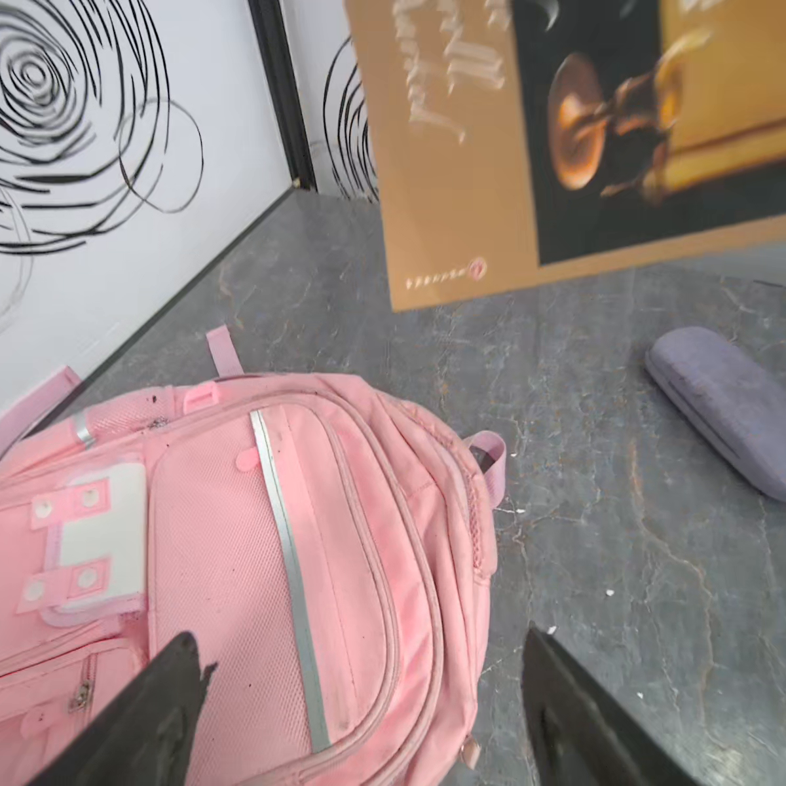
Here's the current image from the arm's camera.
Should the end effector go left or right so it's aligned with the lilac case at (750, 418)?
right
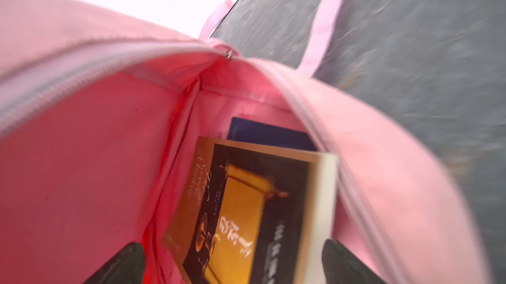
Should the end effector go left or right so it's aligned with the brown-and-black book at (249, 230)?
right
